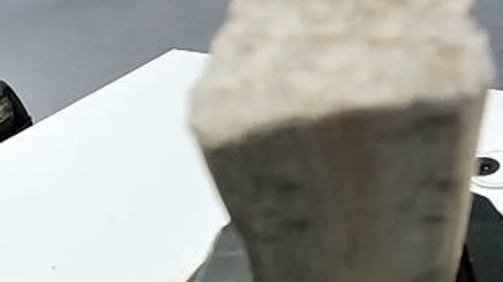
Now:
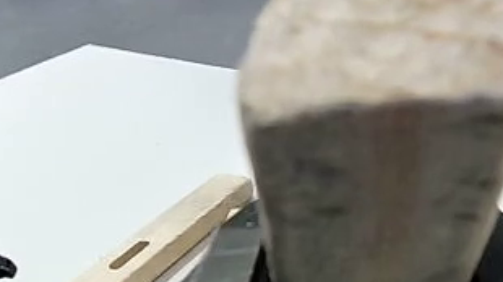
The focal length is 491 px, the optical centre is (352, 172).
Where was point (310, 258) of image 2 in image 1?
on the gripper
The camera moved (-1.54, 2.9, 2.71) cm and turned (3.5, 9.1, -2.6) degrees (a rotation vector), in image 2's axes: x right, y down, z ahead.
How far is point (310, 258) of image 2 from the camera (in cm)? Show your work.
Match in image 1: it moves with the camera, so can't triangulate
Depth by eye ≈ 5.7 cm
